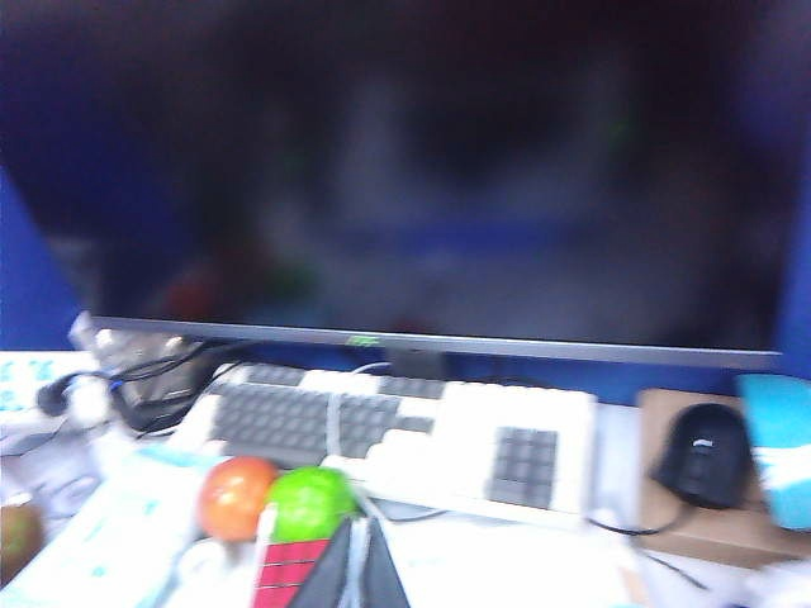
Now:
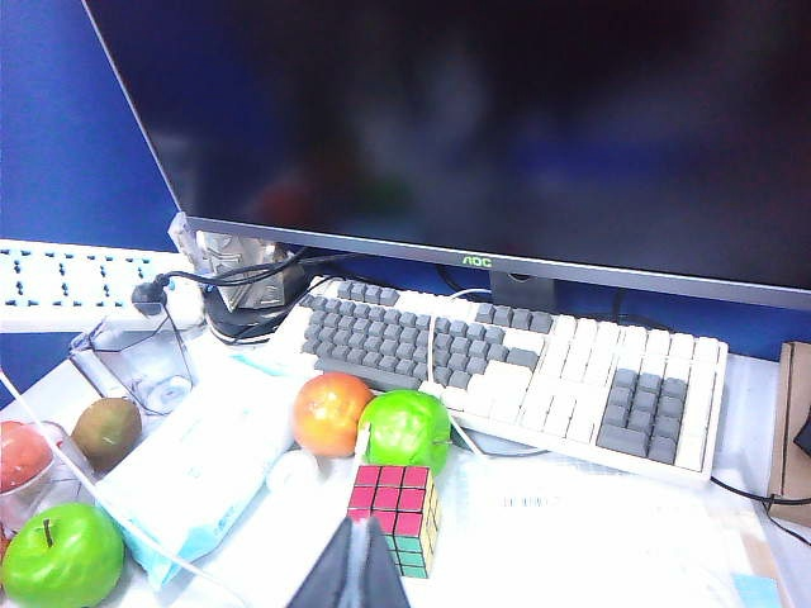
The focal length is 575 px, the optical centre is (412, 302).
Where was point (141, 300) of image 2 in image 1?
[45, 402]
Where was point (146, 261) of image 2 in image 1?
[49, 362]
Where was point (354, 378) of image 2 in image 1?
[261, 459]
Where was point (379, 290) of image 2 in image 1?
[285, 371]
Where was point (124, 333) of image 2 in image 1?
[27, 436]
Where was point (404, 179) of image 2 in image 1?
[292, 272]
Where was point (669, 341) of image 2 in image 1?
[544, 397]
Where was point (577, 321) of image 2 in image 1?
[465, 385]
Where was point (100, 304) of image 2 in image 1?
[3, 409]
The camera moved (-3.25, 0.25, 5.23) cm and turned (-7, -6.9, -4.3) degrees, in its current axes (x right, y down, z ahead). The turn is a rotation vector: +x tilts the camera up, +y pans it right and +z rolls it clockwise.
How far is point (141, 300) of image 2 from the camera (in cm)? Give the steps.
Same point in image 1: (45, 402)
Lens distortion: small
With the camera's turn undone = (45, 402) rotated by (7, 6.9, 4.3) degrees = (136, 304)
Shift in x = 136 − 141 = -5 px, too small to triangulate
Estimated depth ≈ 65.9 cm
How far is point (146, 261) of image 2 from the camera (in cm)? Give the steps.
Same point in image 1: (49, 362)
Lens distortion: small
With the camera's turn undone = (49, 362) rotated by (7, 6.9, 4.3) degrees = (139, 267)
Shift in x = 139 − 146 = -7 px, too small to triangulate
Estimated depth ≈ 71.2 cm
